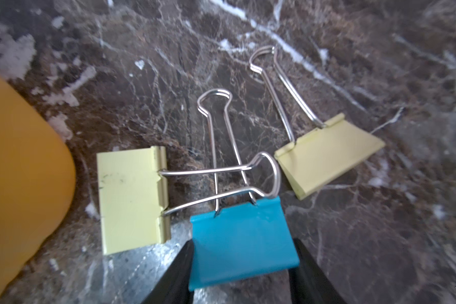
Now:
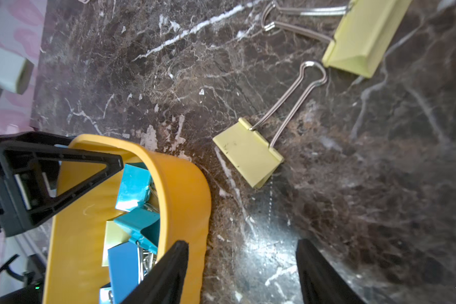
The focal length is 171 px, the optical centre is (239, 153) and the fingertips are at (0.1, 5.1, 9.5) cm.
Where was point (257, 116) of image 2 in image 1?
[187, 152]
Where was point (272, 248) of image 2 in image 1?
out of view
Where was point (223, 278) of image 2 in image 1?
out of view
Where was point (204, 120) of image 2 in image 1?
[121, 101]
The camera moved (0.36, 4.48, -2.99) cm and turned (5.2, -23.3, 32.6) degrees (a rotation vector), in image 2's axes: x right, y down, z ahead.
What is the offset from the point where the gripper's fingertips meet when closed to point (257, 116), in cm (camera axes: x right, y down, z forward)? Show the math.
In image 1: (187, 152)
Lens distortion: small
With the camera's turn undone = (187, 152) rotated by (-5.2, 23.3, -32.6) degrees = (266, 175)
Shift in y = 175 - 116 = 59 px
Pixels from centre = 175 - 153 = 22 px
Depth = (focal length × move down - pixels from centre × move ahead) / shift = (171 × 4.48 - 22 × (-2.99)) / 59 = (766.08 - (-65.78)) / 59 = 831.86 / 59 = 14.1 cm
Right of the camera ≈ 1.5 cm
Down from the camera ≈ -2.8 cm
Offset = (right, down, depth) - fingertips = (1.5, -2.8, 14.1) - (0.1, 5.1, 9.5) = (1.4, -7.9, 4.6) cm
Is that point where the fingertips would close? no
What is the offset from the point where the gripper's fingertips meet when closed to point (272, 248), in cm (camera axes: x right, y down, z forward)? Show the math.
In image 1: out of view, so can't triangulate
Estimated depth ≈ 13.9 cm
Right of the camera ≈ 2.7 cm
Down from the camera ≈ 7.2 cm
Offset = (right, down, depth) - fingertips = (2.7, 7.2, 13.9) - (0.1, 5.1, 9.5) = (2.6, 2.1, 4.4) cm
Is that point where the fingertips would close? no
